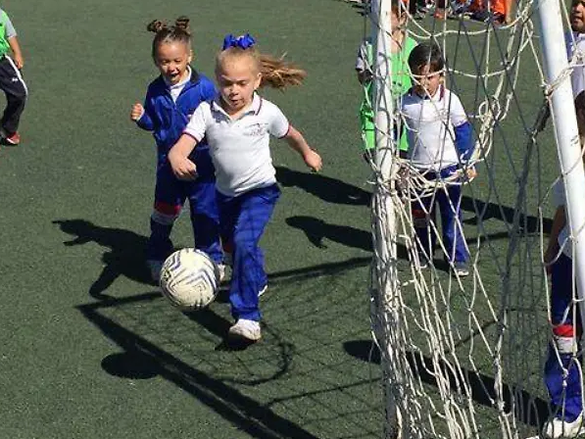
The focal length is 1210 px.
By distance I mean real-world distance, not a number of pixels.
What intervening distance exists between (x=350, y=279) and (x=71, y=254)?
1881 mm

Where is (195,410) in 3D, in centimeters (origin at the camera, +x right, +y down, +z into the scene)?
(-47, 93, 594)

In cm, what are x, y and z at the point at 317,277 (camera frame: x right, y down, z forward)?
(16, 36, 756)

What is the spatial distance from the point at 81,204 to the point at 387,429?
174 inches

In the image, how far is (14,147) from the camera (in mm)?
10513

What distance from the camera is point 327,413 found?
5.89m

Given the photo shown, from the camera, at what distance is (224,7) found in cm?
1820

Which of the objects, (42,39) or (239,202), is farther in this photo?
(42,39)

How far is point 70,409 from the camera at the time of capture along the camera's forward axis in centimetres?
595

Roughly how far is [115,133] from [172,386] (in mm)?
5102

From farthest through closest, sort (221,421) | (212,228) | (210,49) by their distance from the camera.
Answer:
(210,49) → (212,228) → (221,421)

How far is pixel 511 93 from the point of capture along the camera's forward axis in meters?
4.17

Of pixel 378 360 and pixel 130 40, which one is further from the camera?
pixel 130 40

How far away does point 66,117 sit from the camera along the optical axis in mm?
11542

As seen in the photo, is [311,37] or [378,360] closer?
[378,360]

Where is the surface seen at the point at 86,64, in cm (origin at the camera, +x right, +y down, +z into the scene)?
(-239, -180, 1404)

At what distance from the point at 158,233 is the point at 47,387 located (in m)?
1.68

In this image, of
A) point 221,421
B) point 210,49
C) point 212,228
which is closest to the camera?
point 221,421

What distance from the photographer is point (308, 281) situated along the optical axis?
750 cm

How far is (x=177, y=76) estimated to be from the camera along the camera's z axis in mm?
7283

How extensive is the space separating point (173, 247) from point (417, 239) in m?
3.22

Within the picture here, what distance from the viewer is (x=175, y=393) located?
6104 millimetres

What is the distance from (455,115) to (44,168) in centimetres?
405
